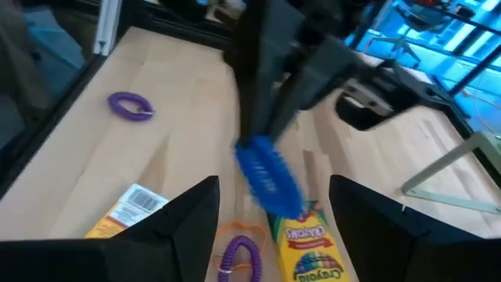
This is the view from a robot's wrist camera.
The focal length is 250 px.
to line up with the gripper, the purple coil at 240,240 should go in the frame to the right.
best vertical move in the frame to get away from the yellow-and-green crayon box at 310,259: up
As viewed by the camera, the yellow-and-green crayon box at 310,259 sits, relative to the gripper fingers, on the right.
